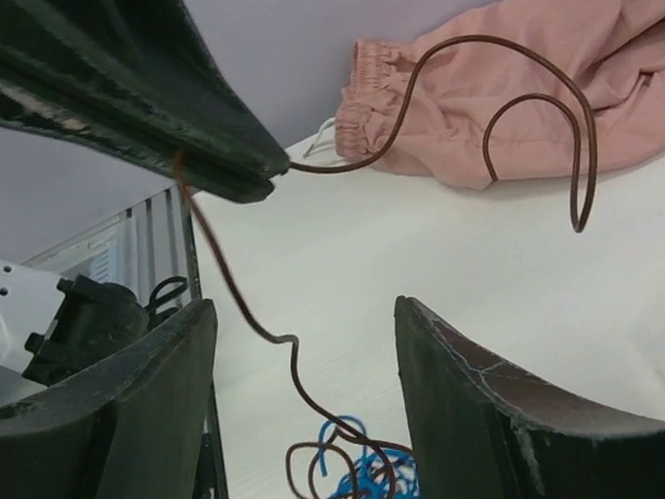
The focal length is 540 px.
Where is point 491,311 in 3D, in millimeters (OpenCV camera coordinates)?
(125, 49, 433)

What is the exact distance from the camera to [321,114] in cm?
69.8

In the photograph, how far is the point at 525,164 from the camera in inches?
18.59

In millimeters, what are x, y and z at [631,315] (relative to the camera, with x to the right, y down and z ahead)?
(212, 47, 393)

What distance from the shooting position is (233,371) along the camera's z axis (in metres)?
0.48

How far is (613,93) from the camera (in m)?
0.49

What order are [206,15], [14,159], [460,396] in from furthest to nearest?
1. [14,159]
2. [206,15]
3. [460,396]

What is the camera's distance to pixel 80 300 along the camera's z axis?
38.3 cm

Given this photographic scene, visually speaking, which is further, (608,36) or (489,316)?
(608,36)

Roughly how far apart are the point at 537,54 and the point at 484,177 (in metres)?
0.14

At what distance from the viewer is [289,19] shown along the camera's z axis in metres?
0.61

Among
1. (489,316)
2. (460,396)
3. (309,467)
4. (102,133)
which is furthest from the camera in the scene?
(489,316)

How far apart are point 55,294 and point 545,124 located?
0.42m

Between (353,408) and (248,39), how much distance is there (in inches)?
16.57

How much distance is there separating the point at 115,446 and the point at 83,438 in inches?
0.42

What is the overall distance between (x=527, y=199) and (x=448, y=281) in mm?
106

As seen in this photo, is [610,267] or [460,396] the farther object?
[610,267]

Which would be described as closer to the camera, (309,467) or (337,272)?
(309,467)

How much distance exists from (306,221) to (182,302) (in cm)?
15.5

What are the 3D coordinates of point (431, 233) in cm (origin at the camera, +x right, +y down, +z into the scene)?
(9.0, -1.4, 50.2)

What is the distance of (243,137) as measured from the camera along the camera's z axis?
120 millimetres

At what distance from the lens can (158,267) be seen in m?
0.61

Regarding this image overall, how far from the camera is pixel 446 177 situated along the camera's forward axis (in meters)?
0.51
